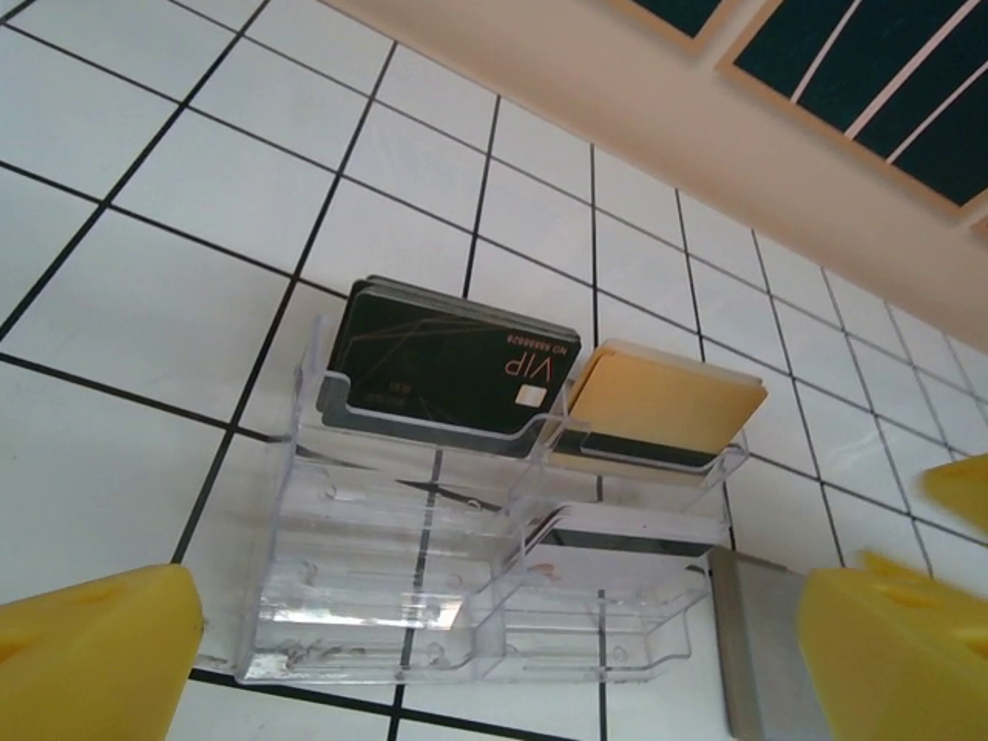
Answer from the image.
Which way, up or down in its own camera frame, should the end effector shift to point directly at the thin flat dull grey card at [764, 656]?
Down.
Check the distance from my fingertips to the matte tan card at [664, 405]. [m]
0.175 m.
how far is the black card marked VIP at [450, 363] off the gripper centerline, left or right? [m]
Left: 0.017 m.
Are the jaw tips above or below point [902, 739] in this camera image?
Above.
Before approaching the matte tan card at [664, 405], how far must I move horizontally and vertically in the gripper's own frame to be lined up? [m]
Right: 0.069 m; down: 0.051 m.
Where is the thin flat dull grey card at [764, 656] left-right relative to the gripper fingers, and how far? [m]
Right: 0.147 m.
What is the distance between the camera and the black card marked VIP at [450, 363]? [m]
0.219 m.
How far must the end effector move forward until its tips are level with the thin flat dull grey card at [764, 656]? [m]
0.160 m.
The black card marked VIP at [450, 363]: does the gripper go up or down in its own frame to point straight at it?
Down.
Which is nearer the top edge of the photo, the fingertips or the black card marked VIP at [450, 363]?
The black card marked VIP at [450, 363].
